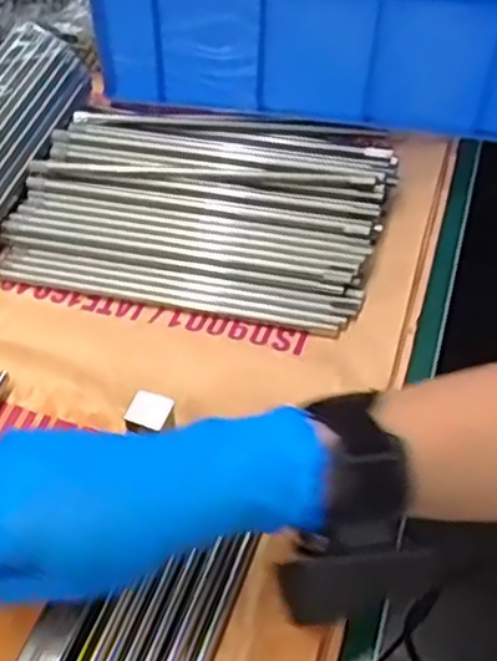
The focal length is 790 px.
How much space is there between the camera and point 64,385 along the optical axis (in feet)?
1.52

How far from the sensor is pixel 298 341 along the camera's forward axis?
1.588 ft

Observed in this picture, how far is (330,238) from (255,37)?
0.16 metres

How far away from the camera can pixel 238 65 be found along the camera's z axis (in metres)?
0.59

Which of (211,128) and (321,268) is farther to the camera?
(211,128)

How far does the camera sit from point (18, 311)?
500mm

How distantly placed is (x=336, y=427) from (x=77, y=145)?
1.077ft

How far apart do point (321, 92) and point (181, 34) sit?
11.4 centimetres

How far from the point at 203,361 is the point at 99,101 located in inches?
10.90

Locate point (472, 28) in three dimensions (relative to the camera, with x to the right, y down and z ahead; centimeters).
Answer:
(14.3, -19.7, 53.9)

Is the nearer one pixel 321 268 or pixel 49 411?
pixel 49 411

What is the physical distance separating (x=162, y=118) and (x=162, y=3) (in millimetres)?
82

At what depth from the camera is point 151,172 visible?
1.808 feet

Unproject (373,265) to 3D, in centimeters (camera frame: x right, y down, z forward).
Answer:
(7.8, -4.2, 52.6)

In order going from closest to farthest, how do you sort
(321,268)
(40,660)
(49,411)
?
1. (40,660)
2. (49,411)
3. (321,268)

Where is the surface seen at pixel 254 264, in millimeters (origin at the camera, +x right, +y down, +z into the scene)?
(3, -43, 514)

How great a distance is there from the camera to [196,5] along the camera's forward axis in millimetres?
551

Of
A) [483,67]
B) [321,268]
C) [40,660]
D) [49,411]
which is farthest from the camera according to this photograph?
[483,67]

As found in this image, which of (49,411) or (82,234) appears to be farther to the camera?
(82,234)

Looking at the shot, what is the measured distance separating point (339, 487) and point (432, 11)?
1.123 ft

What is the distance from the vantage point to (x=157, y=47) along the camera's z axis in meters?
0.59

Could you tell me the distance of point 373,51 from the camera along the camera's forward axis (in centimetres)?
56.9

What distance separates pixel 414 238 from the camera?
0.55m
